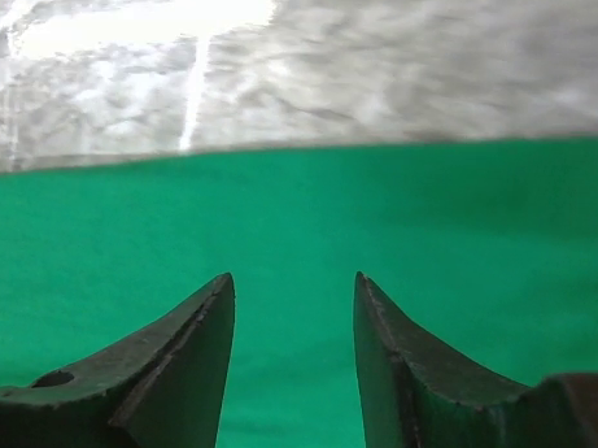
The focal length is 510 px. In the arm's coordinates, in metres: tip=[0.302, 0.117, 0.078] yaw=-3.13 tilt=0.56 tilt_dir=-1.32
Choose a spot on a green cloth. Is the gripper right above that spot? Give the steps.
Green cloth: pixel (16, 273)
Going straight down, the gripper lands at: (323, 217)
Gap right in the picture ≈ -0.146 m
Gap up in the picture ≈ -0.033 m
Picture right, in the arm's axes = (cos(yaw), sin(yaw)) = (cos(-3.13), sin(-3.13)) = (-1.000, -0.012)
Picture up, in the arm's axes = (-sin(yaw), cos(yaw)) = (0.012, -1.000)
Move = gap right * picture right + gap up * picture up = -0.146 * (-1.000, -0.012) + (-0.033) * (0.012, -1.000) = (0.146, 0.035) m
Goal = tip + move = (0.302, 0.117) + (0.146, 0.035) = (0.448, 0.152) m
Distance to move = sqrt(0.146^2 + 0.035^2) = 0.150 m
Lined up (within 0.02 m)? 0.150 >= 0.02, so no
